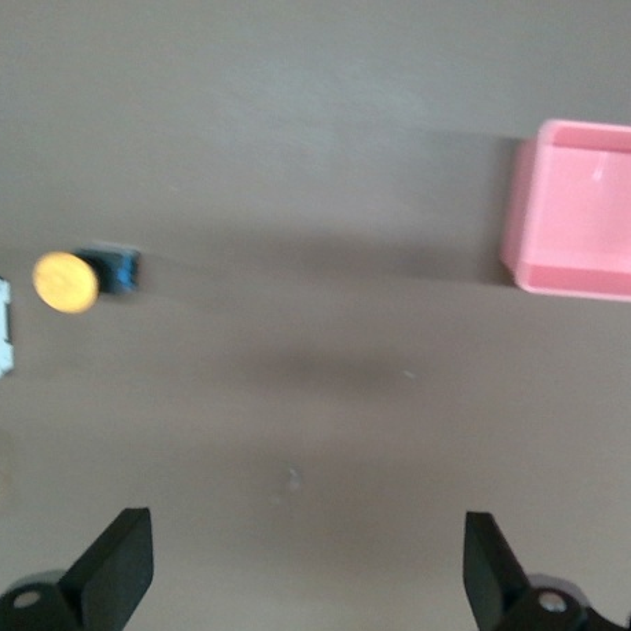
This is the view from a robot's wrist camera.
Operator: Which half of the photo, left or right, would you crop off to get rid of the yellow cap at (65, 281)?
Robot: left
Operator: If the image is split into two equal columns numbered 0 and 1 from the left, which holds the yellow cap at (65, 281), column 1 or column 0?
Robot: column 0
